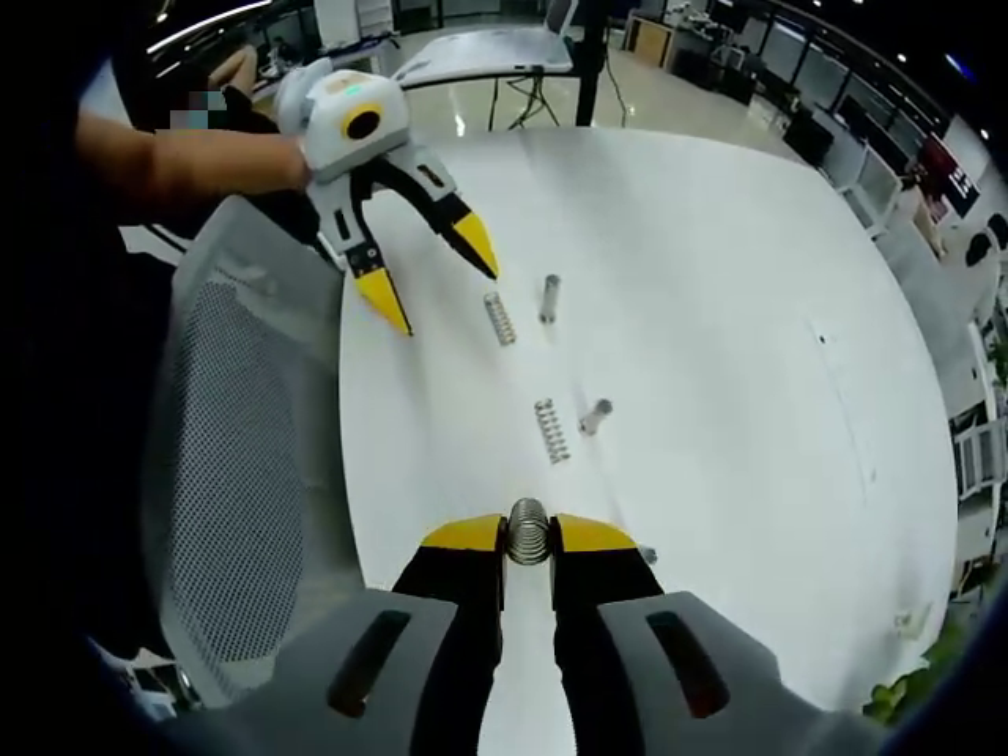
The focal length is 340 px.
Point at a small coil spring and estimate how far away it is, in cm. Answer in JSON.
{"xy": [547, 418], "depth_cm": 27.5}
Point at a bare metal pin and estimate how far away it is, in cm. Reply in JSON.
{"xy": [552, 292], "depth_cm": 26.7}
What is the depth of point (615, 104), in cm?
191.4
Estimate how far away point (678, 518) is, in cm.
23.9
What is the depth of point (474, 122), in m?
1.50
